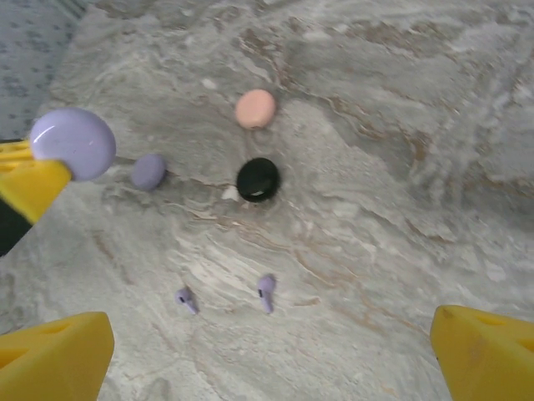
Prompt: Which way is the lavender earbud near (268, 283) from the fingertips, left or right, and how far (cm)? Leave out the unit. Count left as positive.
Response: 0.2

Prompt: Looking down the gripper's axis, how far ahead of the tips is the lavender earbud near (268, 283) (cm)? Leave out the unit.
Response: 17.5

